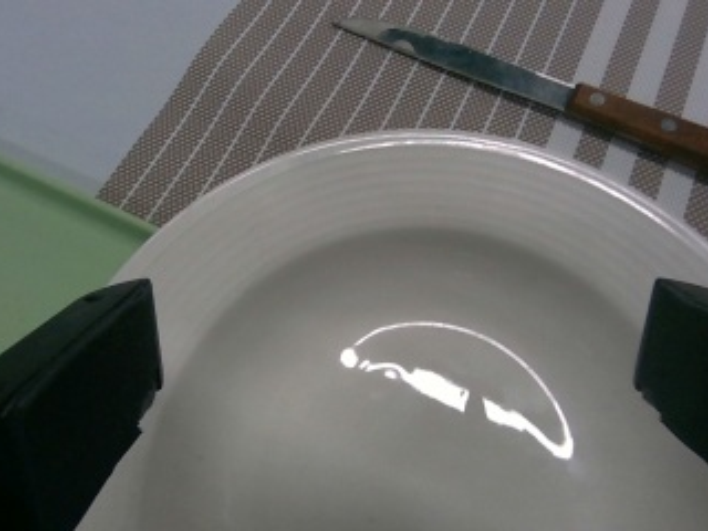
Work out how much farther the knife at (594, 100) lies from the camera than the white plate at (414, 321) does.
3 centimetres

